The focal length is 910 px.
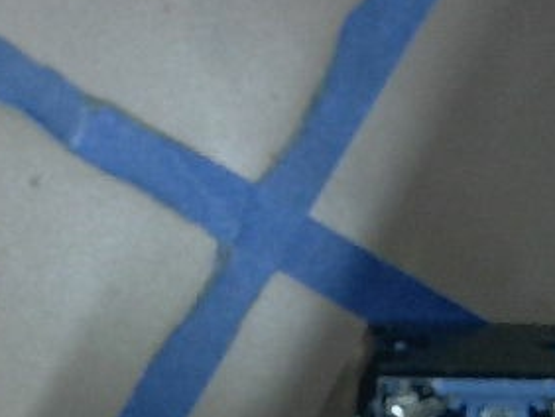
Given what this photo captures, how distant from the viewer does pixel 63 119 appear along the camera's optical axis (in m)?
0.14

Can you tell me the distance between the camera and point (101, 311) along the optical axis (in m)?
0.15

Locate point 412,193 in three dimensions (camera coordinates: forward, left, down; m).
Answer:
(0.142, -0.021, -0.002)

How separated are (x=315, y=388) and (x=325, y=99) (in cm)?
4.7

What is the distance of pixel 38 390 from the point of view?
15.0 centimetres

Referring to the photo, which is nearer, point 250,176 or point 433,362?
point 433,362

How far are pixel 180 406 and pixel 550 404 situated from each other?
0.202ft

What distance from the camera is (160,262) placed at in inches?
5.74

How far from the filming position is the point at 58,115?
0.470 feet

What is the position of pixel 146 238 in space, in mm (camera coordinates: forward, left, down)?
(145, 21, 5)

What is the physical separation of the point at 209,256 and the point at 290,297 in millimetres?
14

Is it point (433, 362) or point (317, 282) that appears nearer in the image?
point (433, 362)

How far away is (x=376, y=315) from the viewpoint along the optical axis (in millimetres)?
145

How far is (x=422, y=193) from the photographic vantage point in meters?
0.14

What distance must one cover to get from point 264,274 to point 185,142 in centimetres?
2.4

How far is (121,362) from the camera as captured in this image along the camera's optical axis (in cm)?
14.9

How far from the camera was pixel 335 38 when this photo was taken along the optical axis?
139 millimetres

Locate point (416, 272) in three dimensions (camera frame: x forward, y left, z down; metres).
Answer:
(0.144, -0.022, 0.010)

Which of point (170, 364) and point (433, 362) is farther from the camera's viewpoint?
point (170, 364)

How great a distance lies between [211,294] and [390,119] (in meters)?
0.04

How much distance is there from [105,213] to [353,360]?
46 millimetres
